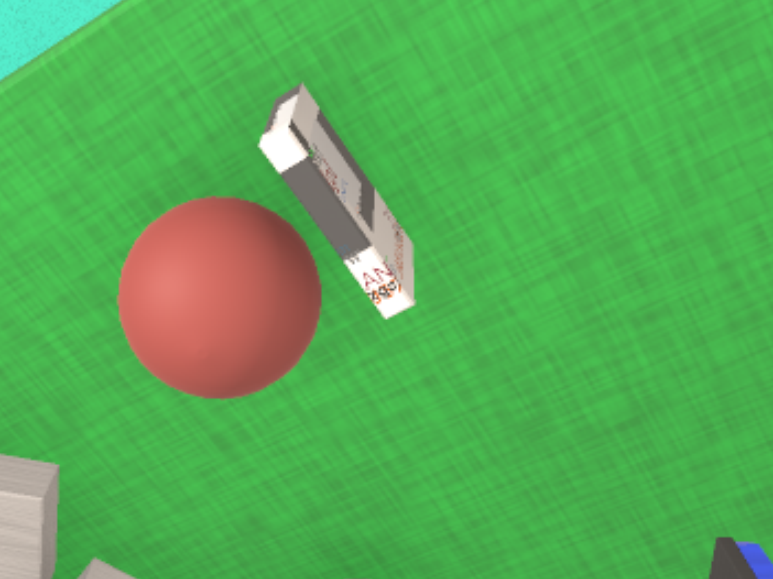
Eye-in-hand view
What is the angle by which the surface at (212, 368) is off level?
12 degrees
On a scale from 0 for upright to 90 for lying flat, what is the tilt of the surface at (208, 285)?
53 degrees
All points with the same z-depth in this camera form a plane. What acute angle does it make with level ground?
30 degrees
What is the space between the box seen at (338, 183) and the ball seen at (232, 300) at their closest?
0.4 inches
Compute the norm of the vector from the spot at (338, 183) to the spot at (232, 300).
1.6 inches
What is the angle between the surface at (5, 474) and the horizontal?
90 degrees
